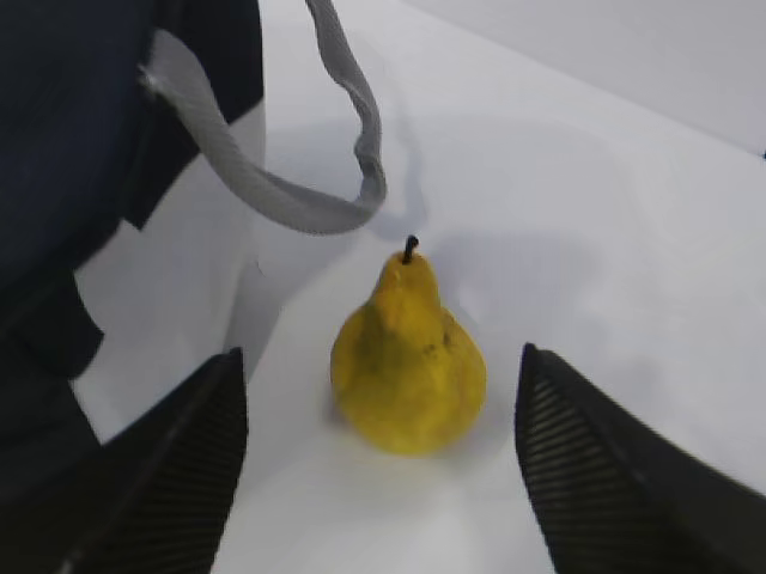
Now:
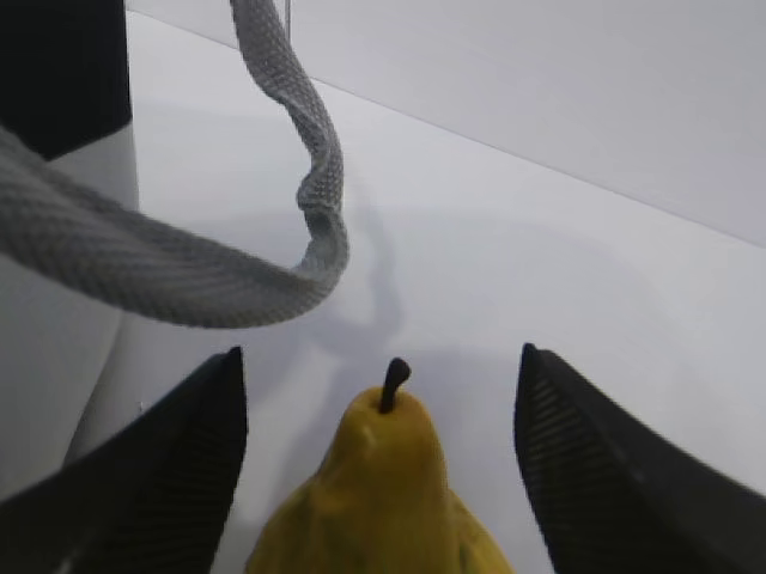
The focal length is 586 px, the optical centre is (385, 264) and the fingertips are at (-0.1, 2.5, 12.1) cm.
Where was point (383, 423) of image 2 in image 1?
[405, 268]
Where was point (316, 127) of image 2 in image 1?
[365, 105]
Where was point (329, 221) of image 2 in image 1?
[374, 168]
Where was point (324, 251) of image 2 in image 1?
[372, 187]
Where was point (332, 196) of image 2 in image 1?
[375, 150]
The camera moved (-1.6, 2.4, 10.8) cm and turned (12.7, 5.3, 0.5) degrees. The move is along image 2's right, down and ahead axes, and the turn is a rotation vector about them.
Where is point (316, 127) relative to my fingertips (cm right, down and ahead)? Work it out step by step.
Match in image 1: (365, 105)
Lens distortion: small
Corrected for the turn = (365, 105) rotated by (-12.7, -5.3, -0.5) degrees = (311, 238)
Shift in y = 238 − 127 = 111 px
Pixels from centre = 238 − 264 = -26 px
Depth = (focal length × move down − pixels from centre × move ahead) / shift = (586 × 2.4 − (-26) × 10.8) / 111 = (1406.4 − (-280.8)) / 111 = 1687.2 / 111 = 15.2 cm
Right of the camera = (x − centre x) × depth / focal length = (316 − 385) × 15.2 / 586 = -1.8 cm
Down from the camera = (y − centre y) × depth / focal length = (127 − 264) × 15.2 / 586 = -3.6 cm
From the fingertips = (right, down, depth) − fingertips = (-1.8, -3.6, 15.2) − (-0.1, 2.5, 12.1) = (-1.7, -6.1, 3.1) cm
Between the fingers? no
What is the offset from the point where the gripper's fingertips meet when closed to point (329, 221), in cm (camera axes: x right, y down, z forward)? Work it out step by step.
Match in image 1: (374, 168)
Lens distortion: small
Corrected for the turn = (374, 168) rotated by (-12.7, -5.3, -0.5) degrees = (319, 299)
Shift in y = 299 − 221 = 78 px
Pixels from centre = 299 − 264 = 35 px
Depth = (focal length × move down − pixels from centre × move ahead) / shift = (586 × 2.4 − 35 × 10.8) / 78 = (1406.4 − 378) / 78 = 1028.4 / 78 = 13.2 cm
Right of the camera = (x − centre x) × depth / focal length = (329 − 385) × 13.2 / 586 = -1.3 cm
Down from the camera = (y − centre y) × depth / focal length = (221 − 264) × 13.2 / 586 = -1.0 cm
From the fingertips = (right, down, depth) − fingertips = (-1.3, -1.0, 13.2) − (-0.1, 2.5, 12.1) = (-1.2, -3.5, 1.1) cm
Between the fingers? no
